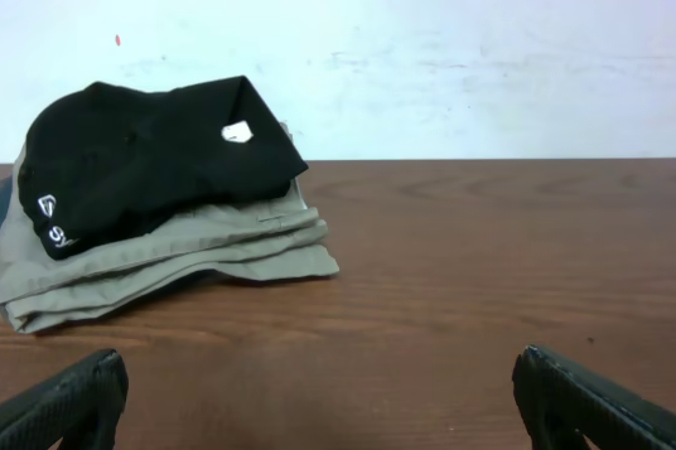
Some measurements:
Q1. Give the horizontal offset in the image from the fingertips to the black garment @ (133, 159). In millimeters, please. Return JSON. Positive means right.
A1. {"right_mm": -155}

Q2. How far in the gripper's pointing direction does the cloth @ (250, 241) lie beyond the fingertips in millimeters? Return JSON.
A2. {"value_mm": 242}

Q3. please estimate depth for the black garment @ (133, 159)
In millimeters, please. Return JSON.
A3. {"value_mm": 334}

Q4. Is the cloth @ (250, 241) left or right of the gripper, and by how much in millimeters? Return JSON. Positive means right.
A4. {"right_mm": -62}

